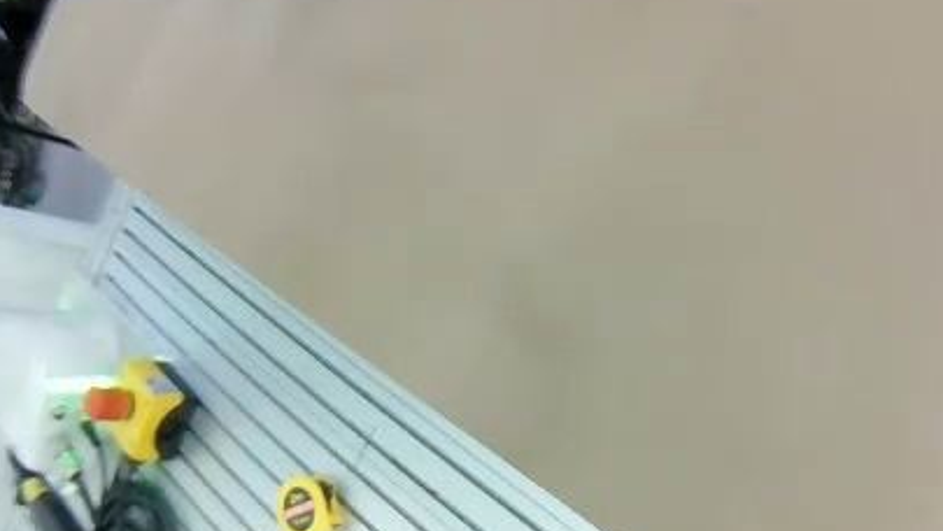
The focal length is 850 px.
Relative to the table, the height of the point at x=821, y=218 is 139 mm.
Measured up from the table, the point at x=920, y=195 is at 139 mm.
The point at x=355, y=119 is 142 mm above the table.
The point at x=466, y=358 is 138 mm above the table.
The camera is 532 mm above the table.
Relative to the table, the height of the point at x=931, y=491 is 137 mm.
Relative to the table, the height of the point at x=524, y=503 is 0 mm.
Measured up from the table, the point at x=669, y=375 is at 138 mm.
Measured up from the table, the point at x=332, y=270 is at 140 mm.
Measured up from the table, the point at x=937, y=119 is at 140 mm.
